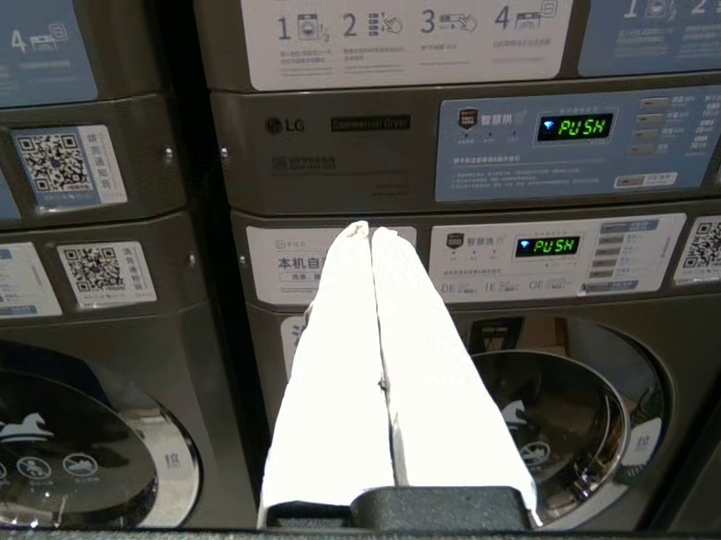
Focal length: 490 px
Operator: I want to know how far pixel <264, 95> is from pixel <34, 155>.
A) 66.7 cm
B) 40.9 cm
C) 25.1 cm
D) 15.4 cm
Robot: C
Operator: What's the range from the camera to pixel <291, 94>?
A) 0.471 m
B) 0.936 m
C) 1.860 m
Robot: A
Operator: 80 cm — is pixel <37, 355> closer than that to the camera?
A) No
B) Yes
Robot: B
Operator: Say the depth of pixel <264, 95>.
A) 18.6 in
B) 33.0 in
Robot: A
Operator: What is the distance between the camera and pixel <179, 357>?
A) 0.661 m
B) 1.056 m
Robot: A
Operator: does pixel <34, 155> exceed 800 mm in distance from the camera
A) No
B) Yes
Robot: A
